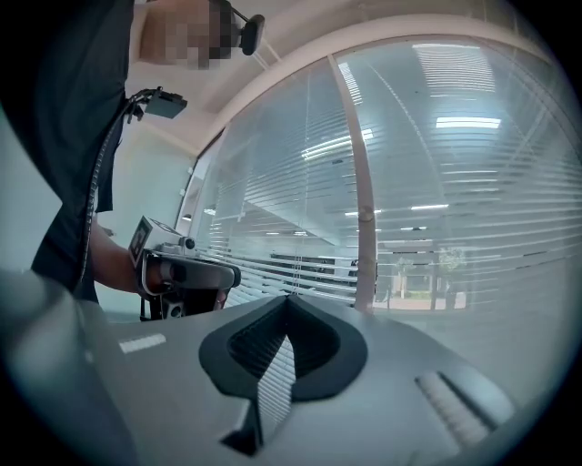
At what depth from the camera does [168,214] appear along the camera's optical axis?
133.6cm

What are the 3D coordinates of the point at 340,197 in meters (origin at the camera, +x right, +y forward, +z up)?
(0.128, 0.317, 0.078)

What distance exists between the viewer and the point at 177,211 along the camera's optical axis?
142.3 centimetres

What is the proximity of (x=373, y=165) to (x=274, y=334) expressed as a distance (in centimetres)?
36.4

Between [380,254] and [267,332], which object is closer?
[267,332]

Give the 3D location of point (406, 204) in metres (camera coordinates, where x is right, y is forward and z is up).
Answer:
(0.234, 0.218, 0.050)

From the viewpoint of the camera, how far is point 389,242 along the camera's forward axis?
0.739ft

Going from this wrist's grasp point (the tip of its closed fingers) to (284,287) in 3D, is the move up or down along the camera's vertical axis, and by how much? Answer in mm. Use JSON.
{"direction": "down", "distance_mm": 98}

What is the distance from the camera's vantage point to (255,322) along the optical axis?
69 millimetres

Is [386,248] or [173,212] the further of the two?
[173,212]

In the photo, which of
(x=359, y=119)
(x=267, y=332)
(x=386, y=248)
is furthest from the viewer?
(x=359, y=119)

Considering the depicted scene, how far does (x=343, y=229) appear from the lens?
0.966 ft

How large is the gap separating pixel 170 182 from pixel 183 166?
29.1 cm

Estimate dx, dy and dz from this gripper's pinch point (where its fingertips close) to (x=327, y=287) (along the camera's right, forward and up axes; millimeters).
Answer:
(95, 178, -73)

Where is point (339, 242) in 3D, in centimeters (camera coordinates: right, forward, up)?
(11.4, 29.2, -2.8)

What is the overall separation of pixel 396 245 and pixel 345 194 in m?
0.161

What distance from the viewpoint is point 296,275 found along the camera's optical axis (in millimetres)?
338

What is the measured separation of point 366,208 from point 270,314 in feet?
0.910

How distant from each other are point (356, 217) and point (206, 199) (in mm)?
848

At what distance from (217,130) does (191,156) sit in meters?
0.654

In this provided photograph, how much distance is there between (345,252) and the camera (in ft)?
0.918

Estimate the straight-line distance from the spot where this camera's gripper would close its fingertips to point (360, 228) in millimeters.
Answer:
231

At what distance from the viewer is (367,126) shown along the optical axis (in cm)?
30.3

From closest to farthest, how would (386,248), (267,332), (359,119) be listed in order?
(267,332)
(386,248)
(359,119)

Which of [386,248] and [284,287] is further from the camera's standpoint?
[284,287]

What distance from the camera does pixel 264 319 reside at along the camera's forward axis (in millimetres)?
74

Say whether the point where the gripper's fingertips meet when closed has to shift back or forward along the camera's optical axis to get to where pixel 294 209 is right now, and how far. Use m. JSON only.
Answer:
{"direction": "forward", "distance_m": 0.288}
